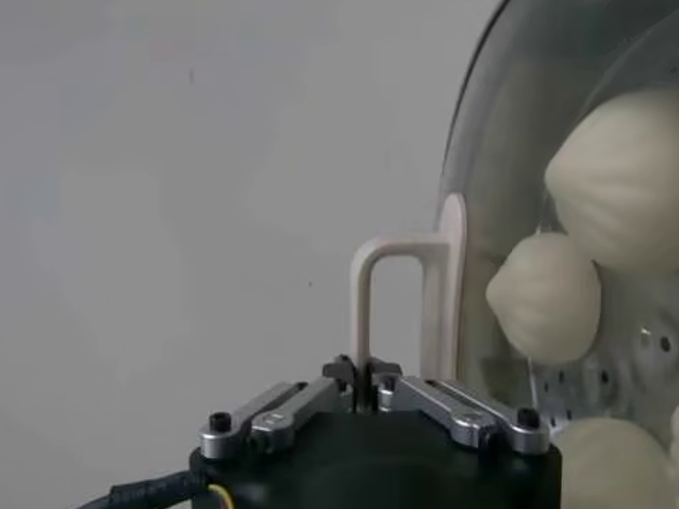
- depth at point (584,321) (meters): 0.244
- point (4,276) distance from viewpoint (meters): 0.534
- point (415,429) camera range (meters): 0.166
- d(point (415,429), point (115,366)) (meters): 0.501
- point (115,366) depth estimate (meters): 0.560
- distance from camera to point (108,392) (meters): 0.567
